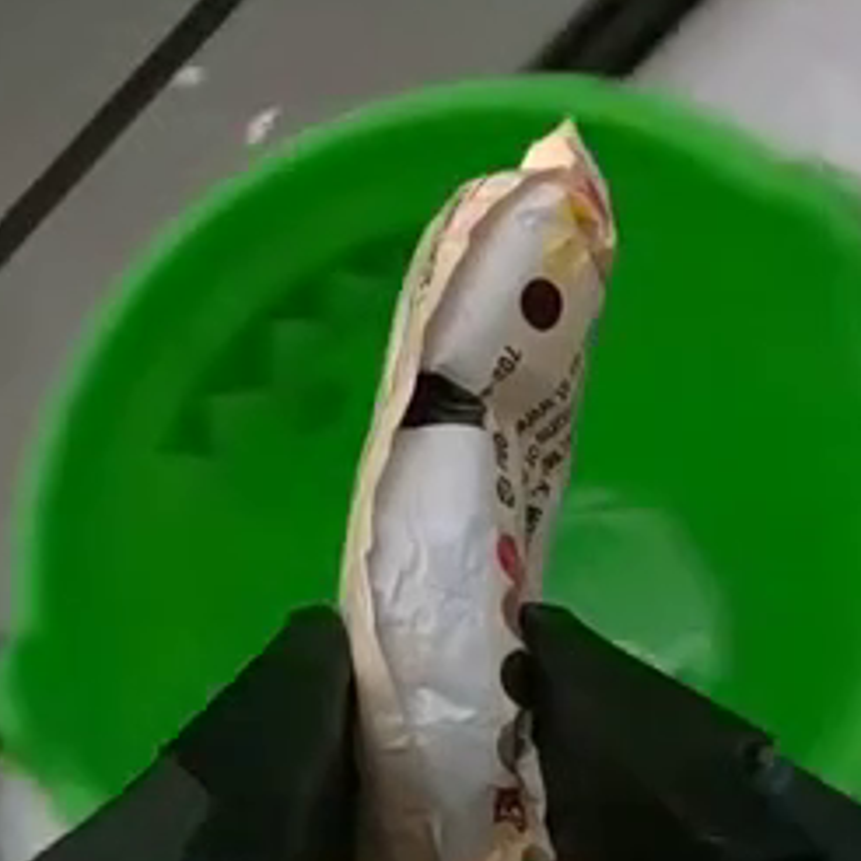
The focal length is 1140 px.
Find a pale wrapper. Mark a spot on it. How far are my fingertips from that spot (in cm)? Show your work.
Where the fingertips would meet: at (432, 684), depth ≈ 11.0 cm
Pale wrapper: at (432, 761), depth ≈ 9.6 cm
Ahead = object depth − fingertip depth = 9.6 − 11.0 = -1.4 cm
Right of the fingertips ≈ -0.1 cm
Down from the fingertips ≈ 0.4 cm
Straight-line distance = √(ahead² + right² + down²) = √((-1.4)² + (-0.1)² + 0.4²) = 1.5 cm
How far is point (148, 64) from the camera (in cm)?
183.2
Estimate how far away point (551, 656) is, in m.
0.094
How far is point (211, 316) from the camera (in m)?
0.239
